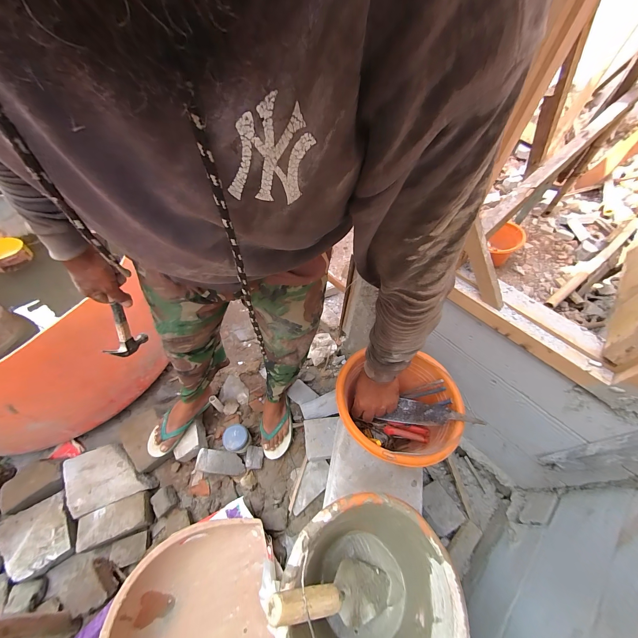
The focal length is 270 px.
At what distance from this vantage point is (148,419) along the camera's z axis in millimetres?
1100

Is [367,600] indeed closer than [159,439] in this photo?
Yes

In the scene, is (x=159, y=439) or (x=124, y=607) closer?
(x=124, y=607)

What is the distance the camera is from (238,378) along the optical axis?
1.241m

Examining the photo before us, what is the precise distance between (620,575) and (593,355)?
395 mm

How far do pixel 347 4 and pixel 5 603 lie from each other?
4.900 ft

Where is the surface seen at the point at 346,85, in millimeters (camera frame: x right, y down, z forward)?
(14, -119, 139)

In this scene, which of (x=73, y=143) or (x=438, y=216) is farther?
(x=438, y=216)

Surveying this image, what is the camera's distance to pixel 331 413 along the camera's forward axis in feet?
3.594

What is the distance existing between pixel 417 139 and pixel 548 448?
93.3cm

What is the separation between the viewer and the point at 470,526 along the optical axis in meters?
0.919

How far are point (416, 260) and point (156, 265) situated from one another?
30.3 cm

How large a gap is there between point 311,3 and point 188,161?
10.4cm

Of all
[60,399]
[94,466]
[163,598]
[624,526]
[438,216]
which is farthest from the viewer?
[94,466]

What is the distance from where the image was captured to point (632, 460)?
1.781 ft

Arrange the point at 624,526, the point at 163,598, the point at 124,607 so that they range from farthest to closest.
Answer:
the point at 163,598 > the point at 124,607 > the point at 624,526

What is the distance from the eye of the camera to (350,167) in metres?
0.180

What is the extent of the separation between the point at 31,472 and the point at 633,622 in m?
1.663

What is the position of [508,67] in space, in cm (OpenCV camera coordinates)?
(9.7, -12.8, 14.0)

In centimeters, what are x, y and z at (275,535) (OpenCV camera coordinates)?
(-14.7, 74.2, 93.7)

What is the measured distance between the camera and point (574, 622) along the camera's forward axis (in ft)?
1.676

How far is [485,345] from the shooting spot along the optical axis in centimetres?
69.8

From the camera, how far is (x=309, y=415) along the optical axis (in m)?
1.108
